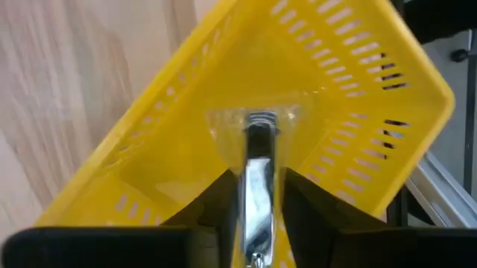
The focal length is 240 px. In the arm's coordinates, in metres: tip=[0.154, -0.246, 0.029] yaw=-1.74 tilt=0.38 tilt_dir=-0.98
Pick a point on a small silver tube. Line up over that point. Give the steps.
Small silver tube: at (258, 167)
Going straight down, the gripper lands at: (239, 163)
Offset right in the image ~ -0.008 m (measured in the arm's xy plane; from this camera angle, the point appears right of the landing spot)
Offset up in the image ~ 0.009 m
Image right, in the arm's axes = (cos(yaw), sin(yaw)) = (cos(-1.74), sin(-1.74)) = (-0.168, -0.986)
Image up, in the arm's axes = (-sin(yaw), cos(yaw)) = (0.986, -0.168)
Move = offset right * image right + offset up * image up = -0.008 * (-0.168, -0.986) + 0.009 * (0.986, -0.168) = (0.010, 0.006) m
Target = tip + move = (0.154, -0.246) + (0.010, 0.006) = (0.164, -0.240) m
Distance to move = sqrt(0.010**2 + 0.006**2) = 0.012 m
Lined up before the move (within 0.02 m)? 0.012 < 0.02, so yes
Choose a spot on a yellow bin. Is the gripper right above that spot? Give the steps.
Yellow bin: at (350, 97)
Going straight down, the gripper lands at: (239, 163)
Offset right in the image ~ 0.067 m
Offset up in the image ~ 0.040 m
Image right, in the arm's axes = (cos(yaw), sin(yaw)) = (cos(-1.74), sin(-1.74)) = (-0.168, -0.986)
Image up, in the arm's axes = (-sin(yaw), cos(yaw)) = (0.986, -0.168)
Move = offset right * image right + offset up * image up = 0.067 * (-0.168, -0.986) + 0.040 * (0.986, -0.168) = (0.028, -0.073) m
Target = tip + move = (0.154, -0.246) + (0.028, -0.073) = (0.182, -0.319) m
Distance to move = sqrt(0.028**2 + (-0.073)**2) = 0.078 m
Lined up (within 0.02 m)? 0.078 >= 0.02, so no
